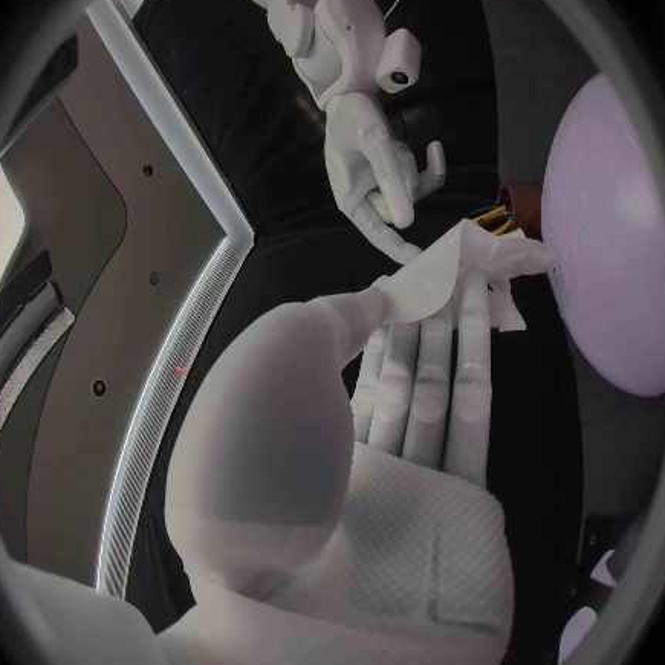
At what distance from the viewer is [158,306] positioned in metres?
0.96

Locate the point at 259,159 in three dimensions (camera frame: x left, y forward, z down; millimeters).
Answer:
(448, 1092, -876)

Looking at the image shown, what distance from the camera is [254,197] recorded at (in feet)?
4.38

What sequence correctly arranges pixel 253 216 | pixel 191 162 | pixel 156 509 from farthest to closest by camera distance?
1. pixel 253 216
2. pixel 191 162
3. pixel 156 509

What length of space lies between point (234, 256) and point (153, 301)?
62.1 centimetres

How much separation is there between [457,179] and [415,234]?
36.9 centimetres

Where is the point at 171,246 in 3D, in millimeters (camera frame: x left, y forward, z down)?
(976, 1006, -435)

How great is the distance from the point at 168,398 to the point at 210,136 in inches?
55.35

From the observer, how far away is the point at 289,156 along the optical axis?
1.02 m

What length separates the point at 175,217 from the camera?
999 mm

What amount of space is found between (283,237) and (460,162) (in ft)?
3.58

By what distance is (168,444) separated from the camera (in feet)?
2.98

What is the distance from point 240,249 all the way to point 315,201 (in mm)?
647

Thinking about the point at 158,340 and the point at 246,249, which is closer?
the point at 158,340

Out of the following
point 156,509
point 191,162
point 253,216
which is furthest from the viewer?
point 253,216

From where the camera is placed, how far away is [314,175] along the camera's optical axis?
1066 mm

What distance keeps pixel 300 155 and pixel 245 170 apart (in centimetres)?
45.7

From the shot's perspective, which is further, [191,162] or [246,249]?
[246,249]

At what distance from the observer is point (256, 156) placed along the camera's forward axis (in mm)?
1079

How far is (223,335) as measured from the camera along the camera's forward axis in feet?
3.63

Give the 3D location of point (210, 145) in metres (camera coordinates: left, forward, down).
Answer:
(0.840, 1.090, -1.066)

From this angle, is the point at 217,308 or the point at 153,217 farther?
the point at 217,308

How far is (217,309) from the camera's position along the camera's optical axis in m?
1.26
